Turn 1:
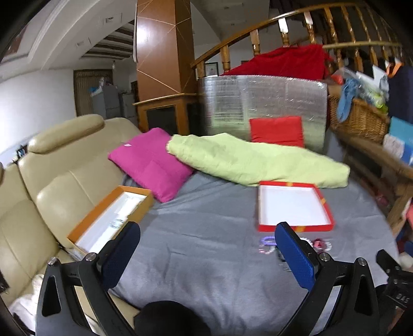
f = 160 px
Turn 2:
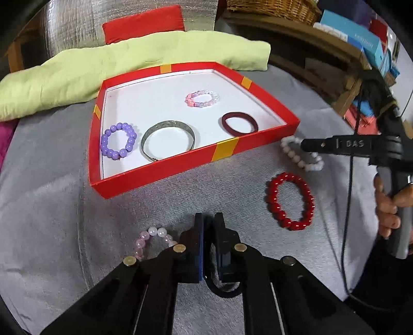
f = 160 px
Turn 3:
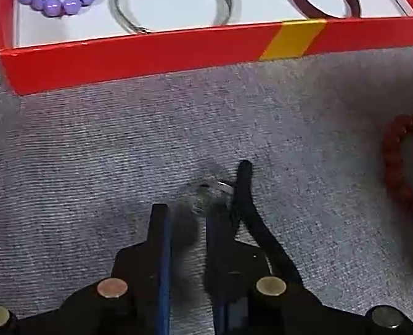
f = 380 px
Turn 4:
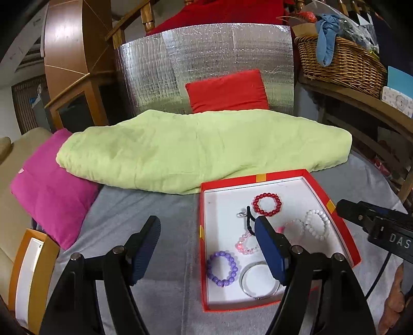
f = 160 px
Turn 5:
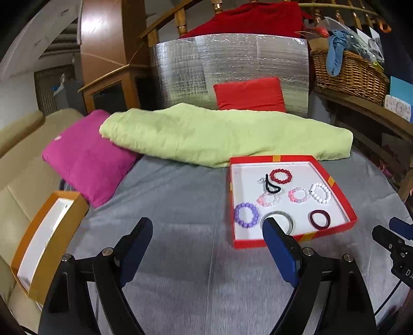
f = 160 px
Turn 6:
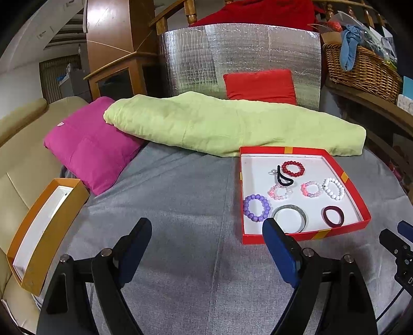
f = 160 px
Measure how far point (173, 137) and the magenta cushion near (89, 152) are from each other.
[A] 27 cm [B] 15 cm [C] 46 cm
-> A
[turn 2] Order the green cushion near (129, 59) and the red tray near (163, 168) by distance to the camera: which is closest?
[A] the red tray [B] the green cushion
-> A
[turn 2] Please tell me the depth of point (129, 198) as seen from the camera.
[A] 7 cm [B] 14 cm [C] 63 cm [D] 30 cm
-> B
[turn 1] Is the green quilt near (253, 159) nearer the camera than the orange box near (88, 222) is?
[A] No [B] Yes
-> A
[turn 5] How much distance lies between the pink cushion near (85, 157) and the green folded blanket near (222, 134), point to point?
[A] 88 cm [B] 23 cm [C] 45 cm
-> C
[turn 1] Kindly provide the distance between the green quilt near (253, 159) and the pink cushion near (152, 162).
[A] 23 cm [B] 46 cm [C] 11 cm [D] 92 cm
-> B
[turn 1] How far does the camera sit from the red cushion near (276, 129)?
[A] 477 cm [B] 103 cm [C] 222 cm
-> B
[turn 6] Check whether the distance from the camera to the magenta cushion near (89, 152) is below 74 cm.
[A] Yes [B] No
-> A
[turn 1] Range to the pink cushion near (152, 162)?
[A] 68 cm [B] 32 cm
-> A
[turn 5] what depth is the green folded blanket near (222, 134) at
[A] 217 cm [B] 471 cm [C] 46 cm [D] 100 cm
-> C
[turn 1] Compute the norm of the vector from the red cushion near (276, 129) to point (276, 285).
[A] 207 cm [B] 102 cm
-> B
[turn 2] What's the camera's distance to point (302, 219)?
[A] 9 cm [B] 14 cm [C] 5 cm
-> B
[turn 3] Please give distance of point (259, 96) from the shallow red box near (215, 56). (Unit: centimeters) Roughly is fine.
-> 3 cm
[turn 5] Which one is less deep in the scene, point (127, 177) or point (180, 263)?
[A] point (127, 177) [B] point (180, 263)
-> B
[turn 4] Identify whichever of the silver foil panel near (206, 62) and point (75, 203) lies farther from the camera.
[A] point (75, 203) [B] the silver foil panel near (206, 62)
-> B
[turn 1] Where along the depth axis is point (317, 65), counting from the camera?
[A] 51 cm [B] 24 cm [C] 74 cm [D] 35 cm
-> C
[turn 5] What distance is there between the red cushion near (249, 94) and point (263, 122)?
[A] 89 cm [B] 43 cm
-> B
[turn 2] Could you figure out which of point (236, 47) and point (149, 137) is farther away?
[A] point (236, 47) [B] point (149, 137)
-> A
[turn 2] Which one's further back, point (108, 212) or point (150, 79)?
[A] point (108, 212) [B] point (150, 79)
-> B
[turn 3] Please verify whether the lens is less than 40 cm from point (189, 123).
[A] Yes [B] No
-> A
